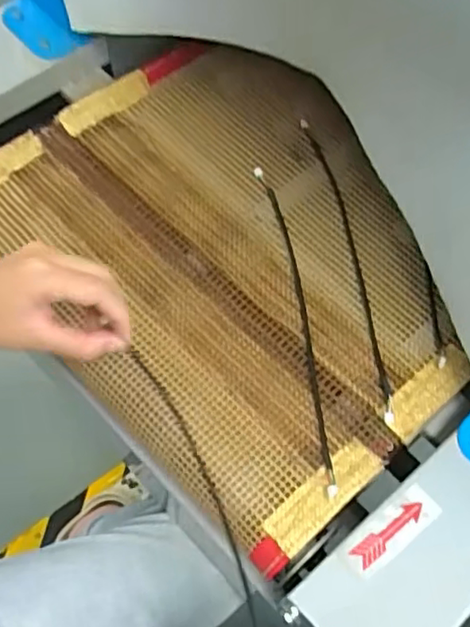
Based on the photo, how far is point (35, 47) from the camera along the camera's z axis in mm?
609

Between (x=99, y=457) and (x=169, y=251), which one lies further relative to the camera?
(x=99, y=457)

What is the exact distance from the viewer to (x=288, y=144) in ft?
1.825

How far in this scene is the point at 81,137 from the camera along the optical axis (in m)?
0.566

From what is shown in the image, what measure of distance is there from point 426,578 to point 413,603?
0.018 meters

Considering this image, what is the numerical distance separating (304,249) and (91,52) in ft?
0.870

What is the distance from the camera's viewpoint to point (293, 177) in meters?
0.545

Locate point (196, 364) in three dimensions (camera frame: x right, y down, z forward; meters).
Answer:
(-0.027, 0.040, 0.453)

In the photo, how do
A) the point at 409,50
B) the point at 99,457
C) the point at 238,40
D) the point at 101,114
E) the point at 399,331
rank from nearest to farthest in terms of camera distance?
the point at 409,50, the point at 399,331, the point at 238,40, the point at 101,114, the point at 99,457

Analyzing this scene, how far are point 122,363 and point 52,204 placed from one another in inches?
6.12

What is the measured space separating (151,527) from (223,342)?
0.207 meters

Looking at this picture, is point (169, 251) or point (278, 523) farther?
point (169, 251)

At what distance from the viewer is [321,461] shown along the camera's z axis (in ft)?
1.356

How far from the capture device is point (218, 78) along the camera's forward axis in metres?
0.593

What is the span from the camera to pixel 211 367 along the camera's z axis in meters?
0.452

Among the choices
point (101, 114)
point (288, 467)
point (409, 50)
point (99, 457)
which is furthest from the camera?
point (99, 457)

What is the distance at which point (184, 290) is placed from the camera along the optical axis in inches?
18.95

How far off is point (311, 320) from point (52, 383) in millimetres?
770

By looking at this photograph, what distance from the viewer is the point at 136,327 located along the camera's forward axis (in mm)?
467

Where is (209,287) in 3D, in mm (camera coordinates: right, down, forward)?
(-19, -15, 485)

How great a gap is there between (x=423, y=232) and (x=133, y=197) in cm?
22.7

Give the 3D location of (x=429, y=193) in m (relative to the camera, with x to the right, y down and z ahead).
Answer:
(0.130, -0.075, 0.439)

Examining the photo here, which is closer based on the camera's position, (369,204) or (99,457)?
(369,204)
